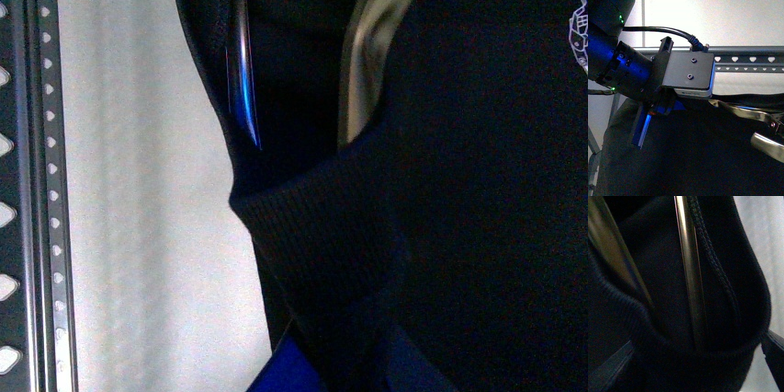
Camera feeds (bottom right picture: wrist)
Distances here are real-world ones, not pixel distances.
est. distance the spot at pixel (778, 338) to the spot at pixel (776, 340) = 0.2 cm
camera-to-spot at pixel (607, 376) distance = 6.3 cm
sensor-to-spot at pixel (782, 352) distance = 7.7 cm
the spot at pixel (778, 338) depth from viewpoint = 8.4 cm
the spot at pixel (774, 350) range from camera = 8.4 cm
distance camera to the spot at pixel (776, 340) = 8.3 cm
